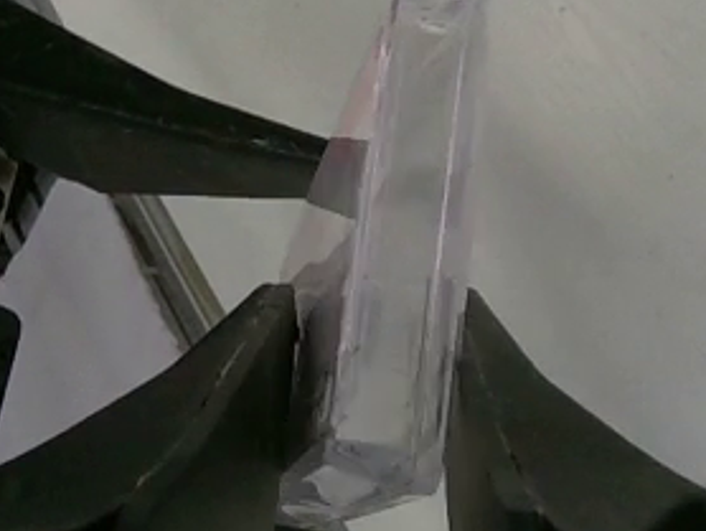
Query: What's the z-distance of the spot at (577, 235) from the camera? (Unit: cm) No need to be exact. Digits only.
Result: 30
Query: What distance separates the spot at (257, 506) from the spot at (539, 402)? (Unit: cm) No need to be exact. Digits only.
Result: 3
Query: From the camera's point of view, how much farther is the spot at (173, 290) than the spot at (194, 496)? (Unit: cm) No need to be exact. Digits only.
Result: 39
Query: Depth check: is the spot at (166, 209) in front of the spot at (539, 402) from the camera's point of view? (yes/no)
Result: No
